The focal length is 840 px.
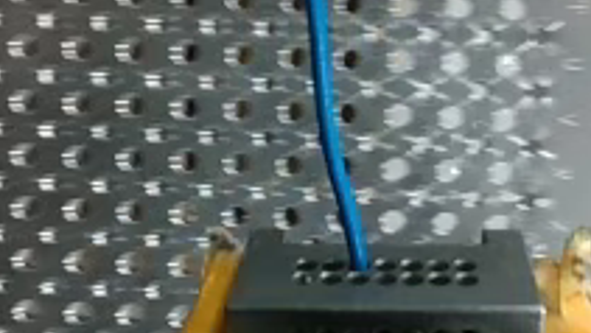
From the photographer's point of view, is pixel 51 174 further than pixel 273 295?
Yes

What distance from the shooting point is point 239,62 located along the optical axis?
1.056ft

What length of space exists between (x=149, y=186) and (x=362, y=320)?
224 millimetres

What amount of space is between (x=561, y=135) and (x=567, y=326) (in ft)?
0.66

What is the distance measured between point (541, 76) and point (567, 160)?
0.107 ft

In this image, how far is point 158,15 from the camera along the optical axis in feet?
1.06

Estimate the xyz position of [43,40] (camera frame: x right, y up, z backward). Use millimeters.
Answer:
(-93, 46, -329)

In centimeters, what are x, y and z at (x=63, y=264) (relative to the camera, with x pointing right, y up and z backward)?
(-8.9, -3.8, -33.3)

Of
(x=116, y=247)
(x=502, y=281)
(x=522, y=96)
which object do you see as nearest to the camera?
(x=502, y=281)

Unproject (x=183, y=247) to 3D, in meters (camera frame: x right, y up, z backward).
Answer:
(-0.043, -0.031, -0.327)

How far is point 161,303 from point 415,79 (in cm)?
13.1

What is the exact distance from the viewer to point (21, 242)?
0.34 m

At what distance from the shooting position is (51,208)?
1.093 ft

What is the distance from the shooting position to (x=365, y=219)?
31.7cm

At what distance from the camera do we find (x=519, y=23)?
0.31m

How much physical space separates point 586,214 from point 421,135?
0.226 feet

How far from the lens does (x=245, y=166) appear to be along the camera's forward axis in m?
0.32

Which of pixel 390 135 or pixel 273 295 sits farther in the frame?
pixel 390 135

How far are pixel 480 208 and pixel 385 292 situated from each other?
0.20 meters

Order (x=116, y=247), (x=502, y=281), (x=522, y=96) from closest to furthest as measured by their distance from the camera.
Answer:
(x=502, y=281) → (x=522, y=96) → (x=116, y=247)

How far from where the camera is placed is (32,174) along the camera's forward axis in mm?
333

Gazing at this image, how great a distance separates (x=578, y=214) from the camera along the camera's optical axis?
30.7 cm
